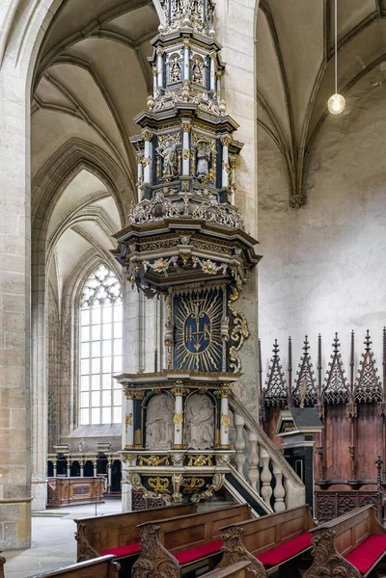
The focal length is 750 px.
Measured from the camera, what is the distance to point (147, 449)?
27.9 feet

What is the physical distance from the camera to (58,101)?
18.3m

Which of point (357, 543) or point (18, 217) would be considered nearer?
point (357, 543)

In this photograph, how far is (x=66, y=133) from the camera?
1956 centimetres

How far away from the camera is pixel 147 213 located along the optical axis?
372 inches

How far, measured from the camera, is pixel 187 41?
10203 millimetres

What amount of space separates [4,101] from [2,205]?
1603 mm

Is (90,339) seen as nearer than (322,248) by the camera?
No

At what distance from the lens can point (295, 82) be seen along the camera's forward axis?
17.1 metres

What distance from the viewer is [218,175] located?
392 inches

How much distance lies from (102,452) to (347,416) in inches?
425

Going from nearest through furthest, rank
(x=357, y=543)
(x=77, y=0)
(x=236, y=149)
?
(x=357, y=543)
(x=236, y=149)
(x=77, y=0)

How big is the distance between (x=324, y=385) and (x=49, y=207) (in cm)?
882

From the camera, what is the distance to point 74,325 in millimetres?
28656

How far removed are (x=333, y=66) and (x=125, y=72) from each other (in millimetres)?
4784

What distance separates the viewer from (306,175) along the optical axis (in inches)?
717

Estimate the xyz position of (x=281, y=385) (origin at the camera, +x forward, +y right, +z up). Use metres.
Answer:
(16.91, 1.99, -2.19)

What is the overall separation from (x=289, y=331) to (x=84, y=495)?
718cm

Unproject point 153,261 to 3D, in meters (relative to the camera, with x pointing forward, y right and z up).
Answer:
(9.38, -0.49, 0.34)

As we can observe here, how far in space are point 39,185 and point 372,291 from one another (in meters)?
9.20

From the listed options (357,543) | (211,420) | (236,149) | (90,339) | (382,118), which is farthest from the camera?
(90,339)

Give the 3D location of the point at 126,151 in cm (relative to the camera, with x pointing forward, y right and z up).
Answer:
(1833, -162, 336)

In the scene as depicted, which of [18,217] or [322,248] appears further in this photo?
[322,248]
